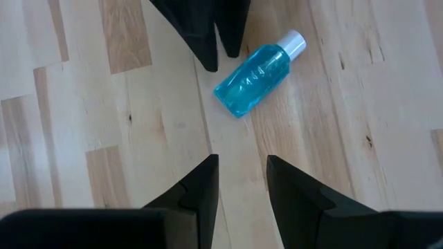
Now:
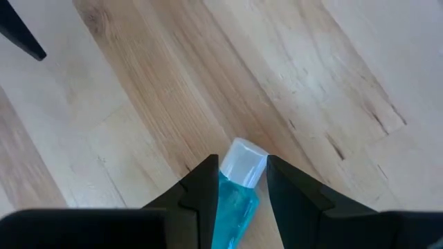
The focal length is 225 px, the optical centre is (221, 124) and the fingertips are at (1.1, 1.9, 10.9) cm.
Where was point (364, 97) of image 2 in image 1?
[367, 37]
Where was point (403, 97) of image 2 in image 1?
[388, 45]
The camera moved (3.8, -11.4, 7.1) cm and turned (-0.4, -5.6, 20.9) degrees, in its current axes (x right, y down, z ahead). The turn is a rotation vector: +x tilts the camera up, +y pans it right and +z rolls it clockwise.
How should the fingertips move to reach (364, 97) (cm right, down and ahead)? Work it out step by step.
In image 1: (367, 37)
Lens distortion: small
Without the rotation = (367, 37) rotated by (0.4, 5.6, -20.9) degrees = (355, -24)
Parallax in y = -24 − 97 = -121 px
Pixels from centre = -24 − 124 = -148 px
Depth = (focal length × move down − pixels from centre × move ahead) / parallax = (225 × (-11.4) − (-148) × 7.1) / (-121) = (-2565 − (-1050.8)) / (-121) = -1514.2 / (-121) = 12.5 cm
Right of the camera = (x − centre x) × depth / focal length = (364 − 221) × 12.5 / 225 = 7.9 cm
Down from the camera = (y − centre y) × depth / focal length = (97 − 124) × 12.5 / 225 = -1.5 cm
Offset = (right, down, depth) − fingertips = (7.9, -1.5, 12.5) − (1.1, 1.9, 10.9) = (6.8, -3.4, 1.6) cm
Between the fingers? no
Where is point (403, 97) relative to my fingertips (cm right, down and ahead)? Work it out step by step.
In image 1: (388, 45)
Lens distortion: small
Without the rotation = (388, 45) rotated by (0.4, 5.6, -20.9) degrees = (381, -26)
Parallax in y = -26 − 97 = -123 px
Pixels from centre = -26 − 124 = -150 px
Depth = (focal length × move down − pixels from centre × move ahead) / parallax = (225 × (-11.4) − (-150) × 7.1) / (-123) = (-2565 − (-1065)) / (-123) = -1500 / (-123) = 12.2 cm
Right of the camera = (x − centre x) × depth / focal length = (403 − 221) × 12.2 / 225 = 9.9 cm
Down from the camera = (y − centre y) × depth / focal length = (97 − 124) × 12.2 / 225 = -1.5 cm
Offset = (right, down, depth) − fingertips = (9.9, -1.5, 12.2) − (1.1, 1.9, 10.9) = (8.8, -3.4, 1.3) cm
Between the fingers? no
